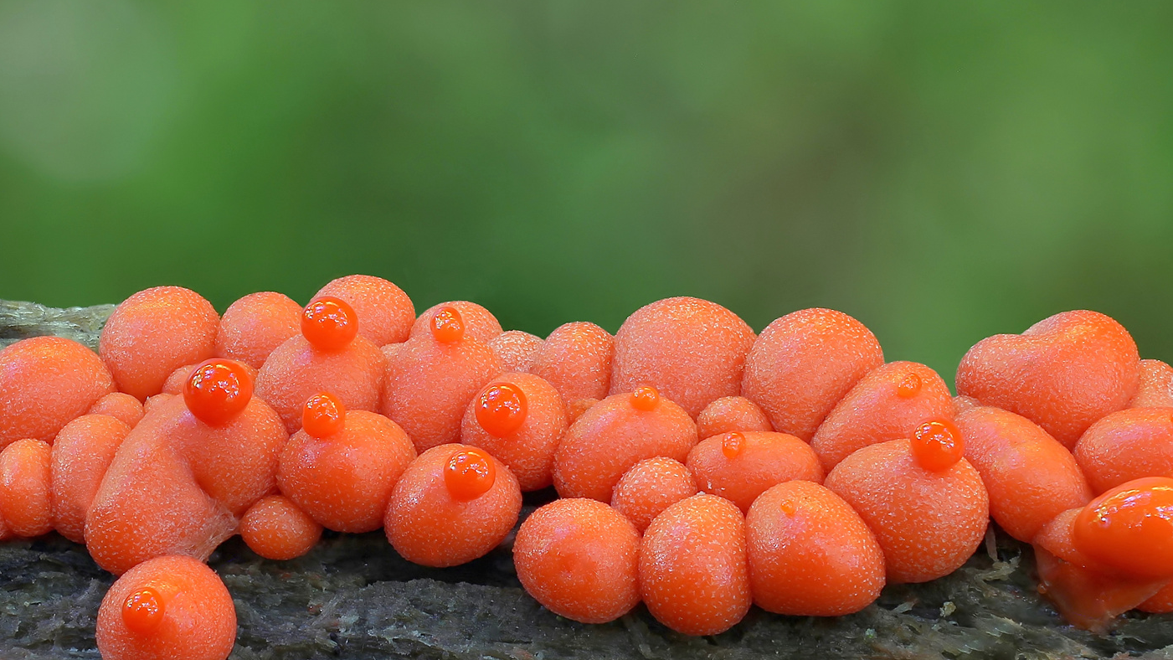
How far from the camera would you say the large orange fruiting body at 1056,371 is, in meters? Estimated at 0.069 meters.
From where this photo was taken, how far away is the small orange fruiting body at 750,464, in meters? That's 0.066 meters.
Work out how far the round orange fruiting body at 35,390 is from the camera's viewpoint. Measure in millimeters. Depth: 77 millimeters.
